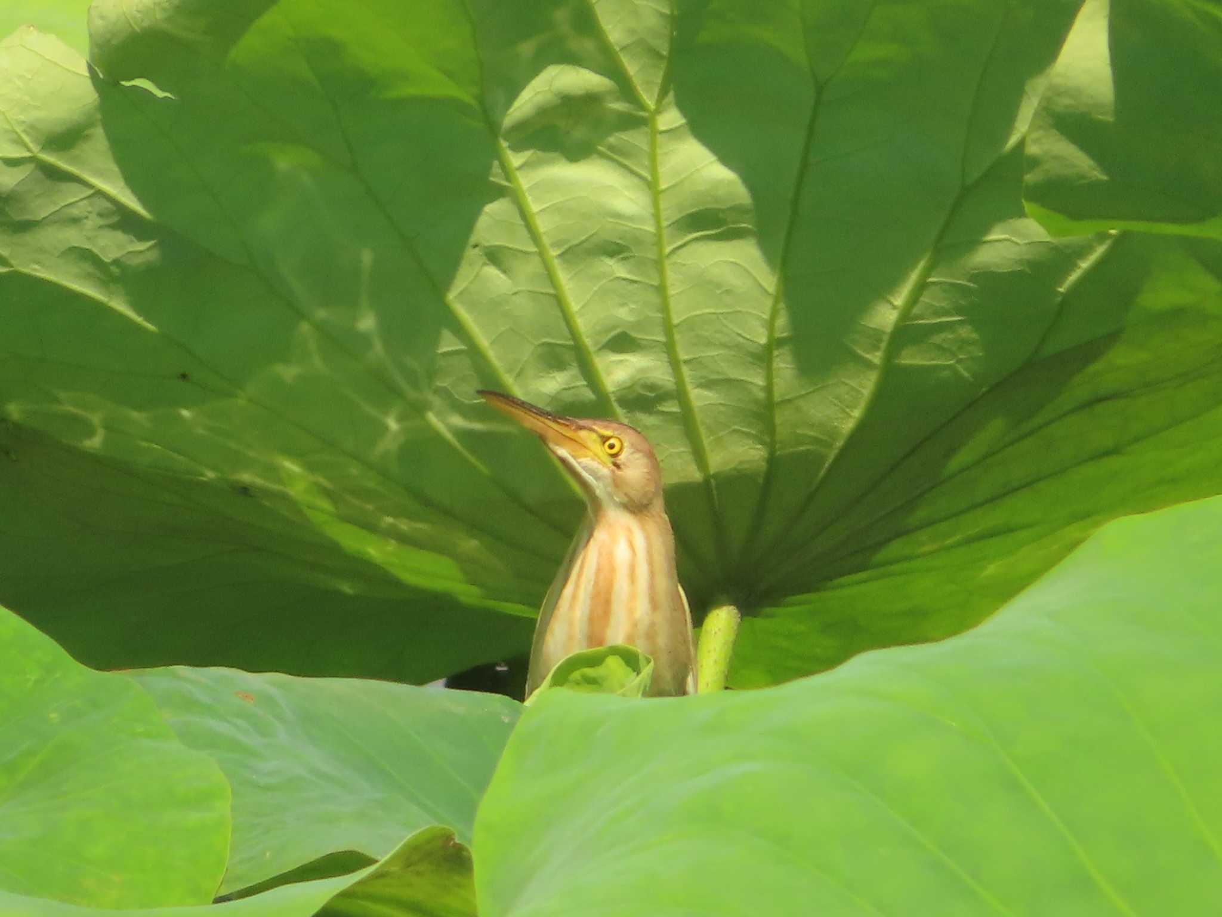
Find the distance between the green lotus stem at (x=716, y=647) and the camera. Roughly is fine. 110 cm.
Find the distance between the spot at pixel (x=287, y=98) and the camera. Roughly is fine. 97 cm.
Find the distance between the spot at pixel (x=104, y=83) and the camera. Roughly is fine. 98 cm.
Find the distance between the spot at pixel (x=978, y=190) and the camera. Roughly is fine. 96 cm.
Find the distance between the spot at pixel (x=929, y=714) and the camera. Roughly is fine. 67 cm.
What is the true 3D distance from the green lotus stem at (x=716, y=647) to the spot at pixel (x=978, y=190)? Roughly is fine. 25 cm.
